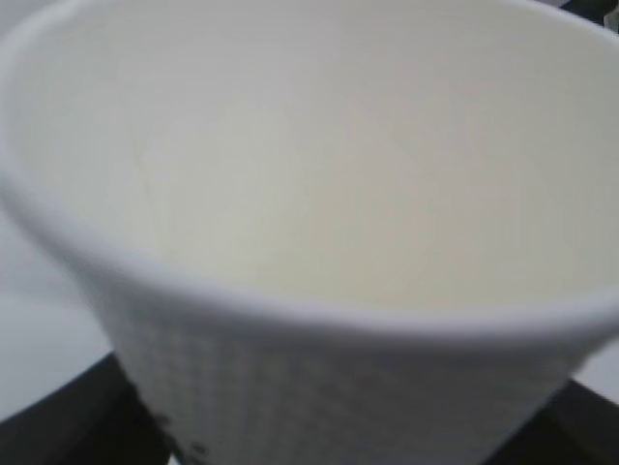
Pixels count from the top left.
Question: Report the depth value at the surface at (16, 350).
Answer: 283 mm

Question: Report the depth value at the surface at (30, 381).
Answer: 266 mm

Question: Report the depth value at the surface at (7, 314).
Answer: 305 mm

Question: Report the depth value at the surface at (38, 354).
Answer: 281 mm

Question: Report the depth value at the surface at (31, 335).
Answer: 292 mm

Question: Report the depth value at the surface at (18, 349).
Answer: 283 mm

